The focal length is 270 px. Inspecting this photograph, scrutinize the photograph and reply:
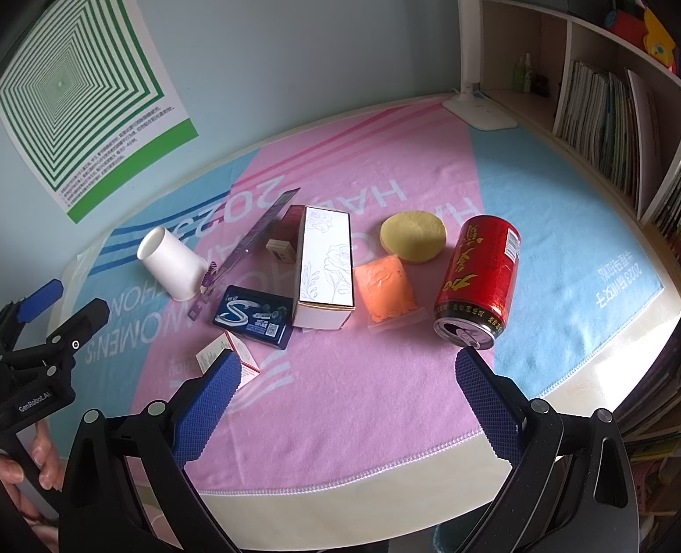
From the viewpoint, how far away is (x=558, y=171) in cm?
30.9

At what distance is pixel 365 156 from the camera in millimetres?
404

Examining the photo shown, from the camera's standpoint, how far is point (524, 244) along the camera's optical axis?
0.260 m

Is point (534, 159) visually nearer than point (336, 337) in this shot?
No

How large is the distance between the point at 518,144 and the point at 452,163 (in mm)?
163

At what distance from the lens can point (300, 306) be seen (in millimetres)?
214

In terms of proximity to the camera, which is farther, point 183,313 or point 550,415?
point 183,313

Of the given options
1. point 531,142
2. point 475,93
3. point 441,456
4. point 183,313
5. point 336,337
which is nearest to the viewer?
point 441,456

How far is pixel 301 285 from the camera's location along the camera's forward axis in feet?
0.714

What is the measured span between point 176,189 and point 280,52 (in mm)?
374

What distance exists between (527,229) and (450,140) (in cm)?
21.7

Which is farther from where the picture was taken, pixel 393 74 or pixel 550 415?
pixel 393 74

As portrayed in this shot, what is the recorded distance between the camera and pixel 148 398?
10.02 inches

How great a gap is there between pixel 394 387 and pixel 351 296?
89 mm

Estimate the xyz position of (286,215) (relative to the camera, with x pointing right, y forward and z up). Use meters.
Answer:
(-0.066, 0.318, 0.074)

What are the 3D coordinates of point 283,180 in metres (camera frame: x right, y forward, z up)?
(-0.093, 0.412, 0.156)

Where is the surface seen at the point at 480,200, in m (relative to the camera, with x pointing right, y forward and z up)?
(0.182, 0.306, 0.099)

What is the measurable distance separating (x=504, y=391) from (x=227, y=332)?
23.4 cm

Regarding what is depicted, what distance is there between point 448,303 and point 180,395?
7.17 inches

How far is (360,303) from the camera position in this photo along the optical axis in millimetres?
268

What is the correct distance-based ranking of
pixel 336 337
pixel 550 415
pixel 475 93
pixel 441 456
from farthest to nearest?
pixel 475 93 → pixel 336 337 → pixel 441 456 → pixel 550 415

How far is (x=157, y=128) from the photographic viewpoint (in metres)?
0.424

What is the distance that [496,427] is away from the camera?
0.221ft
